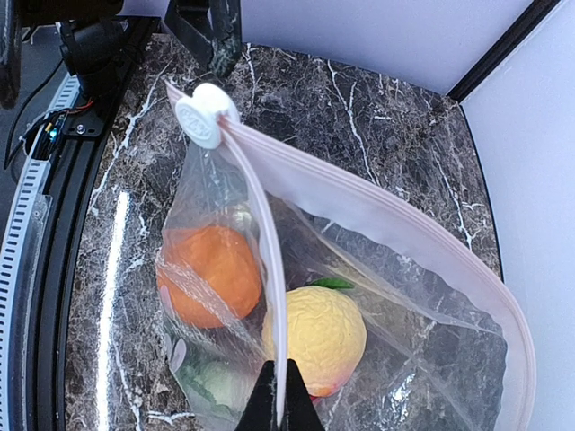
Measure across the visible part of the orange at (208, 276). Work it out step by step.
Real span ≈ 7.2 cm
Edges: (204, 228), (213, 327)
Apparent span = √((213 - 204)² + (327 - 228)²) = 99 px
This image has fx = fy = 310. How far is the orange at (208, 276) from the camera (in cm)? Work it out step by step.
Depth = focal length × real span / apparent span = 310 × 7.2 / 99 = 22.5 cm
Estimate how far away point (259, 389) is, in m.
0.073
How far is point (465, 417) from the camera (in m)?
0.369
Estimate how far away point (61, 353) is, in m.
0.284
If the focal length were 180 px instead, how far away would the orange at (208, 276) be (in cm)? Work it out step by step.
Depth = focal length × real span / apparent span = 180 × 7.2 / 99 = 13.1 cm
